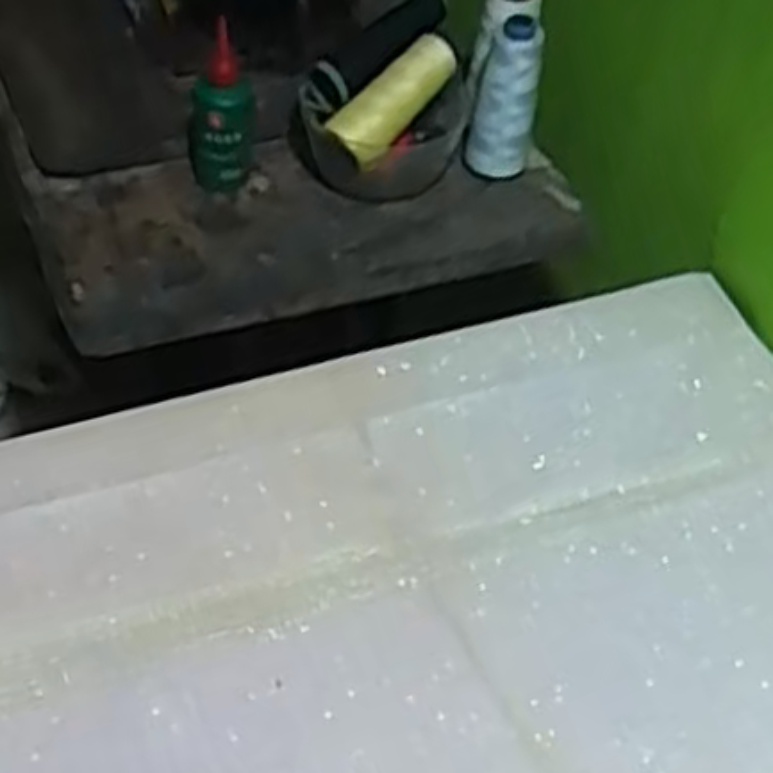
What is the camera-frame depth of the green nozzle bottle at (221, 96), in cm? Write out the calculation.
Edges: (224, 19), (211, 194)
Physical size across the line of sight ≈ 12.5 cm
Size in the image = √((224 − 211)² + (194 − 19)²) = 175 px
Focal length ≈ 1200 px
Depth = focal length × physical size ÷ size in the image = 1200 × 12.5 ÷ 175 = 85.7 cm
